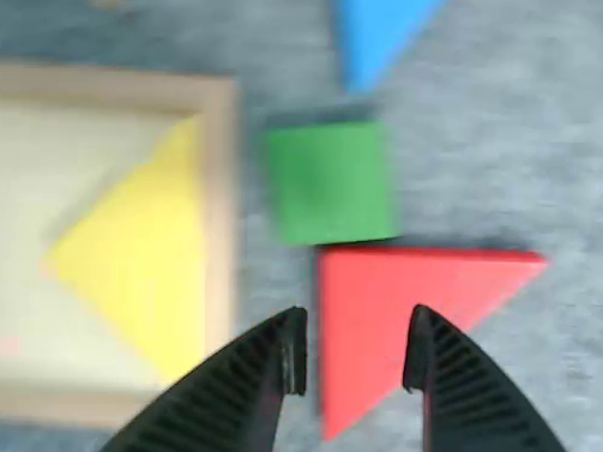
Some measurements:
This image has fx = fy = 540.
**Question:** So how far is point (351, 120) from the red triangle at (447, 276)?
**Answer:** Approximately 5.6 cm.

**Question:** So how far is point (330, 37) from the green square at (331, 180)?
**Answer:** Approximately 4.2 cm.

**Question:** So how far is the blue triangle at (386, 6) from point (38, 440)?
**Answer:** Approximately 18.8 cm.

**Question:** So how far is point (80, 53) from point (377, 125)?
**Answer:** Approximately 9.2 cm.

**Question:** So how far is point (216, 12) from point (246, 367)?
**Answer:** Approximately 10.9 cm.

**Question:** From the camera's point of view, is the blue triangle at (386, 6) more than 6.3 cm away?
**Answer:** Yes.

